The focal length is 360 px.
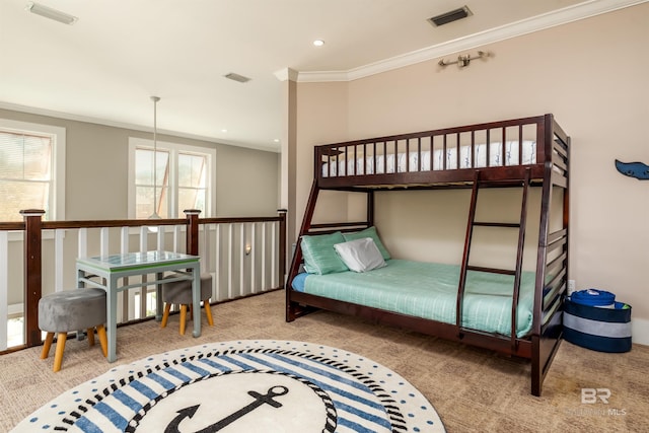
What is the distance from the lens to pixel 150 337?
9.24ft

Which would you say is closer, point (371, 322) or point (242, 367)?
point (242, 367)

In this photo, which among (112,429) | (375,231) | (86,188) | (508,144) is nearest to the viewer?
(112,429)

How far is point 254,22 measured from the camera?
10.1 ft

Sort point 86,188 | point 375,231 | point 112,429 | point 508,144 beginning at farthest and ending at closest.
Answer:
1. point 86,188
2. point 375,231
3. point 508,144
4. point 112,429

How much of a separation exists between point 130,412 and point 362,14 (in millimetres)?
3166

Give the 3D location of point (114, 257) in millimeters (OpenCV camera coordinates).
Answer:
(-1637, 316, 2783)

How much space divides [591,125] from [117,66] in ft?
15.3

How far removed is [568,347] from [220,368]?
2494 mm

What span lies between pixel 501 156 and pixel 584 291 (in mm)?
1279

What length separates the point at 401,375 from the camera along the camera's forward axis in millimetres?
2195

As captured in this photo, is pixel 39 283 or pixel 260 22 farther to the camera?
pixel 260 22

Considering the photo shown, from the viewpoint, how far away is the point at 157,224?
10.9 ft

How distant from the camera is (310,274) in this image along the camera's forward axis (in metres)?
3.20

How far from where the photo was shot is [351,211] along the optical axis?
4383 millimetres

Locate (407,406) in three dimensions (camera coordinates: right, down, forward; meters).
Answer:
(0.43, 0.98, 1.84)

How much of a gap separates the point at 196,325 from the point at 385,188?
2346mm

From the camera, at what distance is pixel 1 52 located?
3.56 m

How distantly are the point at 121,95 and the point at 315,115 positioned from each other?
2.78 meters

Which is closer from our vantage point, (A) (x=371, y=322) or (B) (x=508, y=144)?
(B) (x=508, y=144)

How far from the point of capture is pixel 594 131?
2.87 m

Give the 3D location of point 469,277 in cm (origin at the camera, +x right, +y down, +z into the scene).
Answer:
(120, 51, 297)

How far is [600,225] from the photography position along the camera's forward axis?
286 cm
